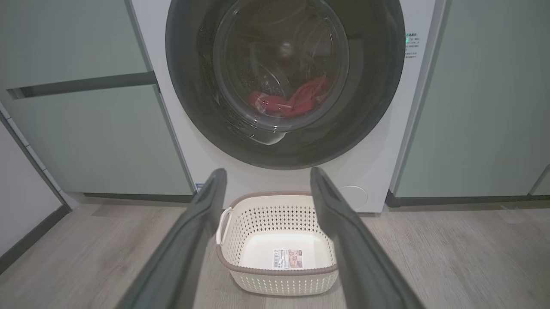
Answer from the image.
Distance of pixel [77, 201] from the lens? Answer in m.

About 0.906 metres.

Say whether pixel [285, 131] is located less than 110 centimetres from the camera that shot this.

Yep.

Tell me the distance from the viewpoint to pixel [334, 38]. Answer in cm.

About 44.9 centimetres.

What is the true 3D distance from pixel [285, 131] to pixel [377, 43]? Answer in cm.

About 28.1 centimetres.

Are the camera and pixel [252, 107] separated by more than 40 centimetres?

Yep.

